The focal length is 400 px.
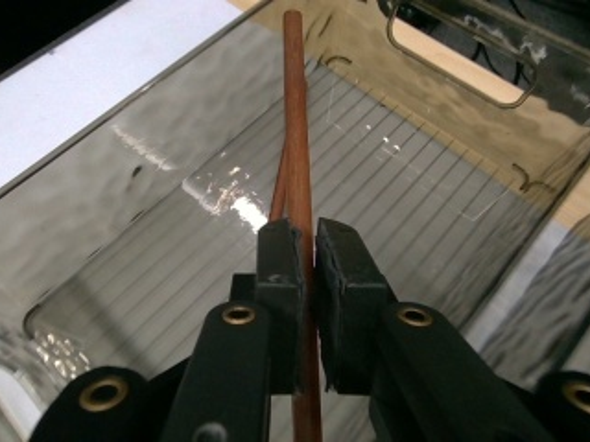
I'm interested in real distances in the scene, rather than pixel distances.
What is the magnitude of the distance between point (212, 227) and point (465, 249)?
13.5cm

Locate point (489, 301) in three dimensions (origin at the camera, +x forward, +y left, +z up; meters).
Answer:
(0.206, -0.096, -0.040)

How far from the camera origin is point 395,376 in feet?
0.206

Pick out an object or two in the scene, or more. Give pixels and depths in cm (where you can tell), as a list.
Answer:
- brown wooden chopstick (295, 111)
- ribbed bin (102, 212): 19.5 cm

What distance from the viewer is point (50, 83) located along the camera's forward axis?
0.263 meters

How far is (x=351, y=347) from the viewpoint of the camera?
0.245ft

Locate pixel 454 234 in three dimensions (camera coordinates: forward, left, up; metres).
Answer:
(0.221, -0.084, -0.007)

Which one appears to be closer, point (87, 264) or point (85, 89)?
point (87, 264)

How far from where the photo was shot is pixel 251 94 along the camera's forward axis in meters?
0.232

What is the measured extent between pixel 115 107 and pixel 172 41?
0.146 m

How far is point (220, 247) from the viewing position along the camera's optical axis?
0.701 feet

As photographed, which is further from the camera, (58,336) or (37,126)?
(37,126)

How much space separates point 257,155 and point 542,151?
0.504ft

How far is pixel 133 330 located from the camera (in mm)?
194

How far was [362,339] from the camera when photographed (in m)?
0.074

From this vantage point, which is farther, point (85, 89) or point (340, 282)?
point (85, 89)

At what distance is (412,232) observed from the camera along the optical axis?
0.221 m

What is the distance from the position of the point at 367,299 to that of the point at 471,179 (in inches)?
7.45
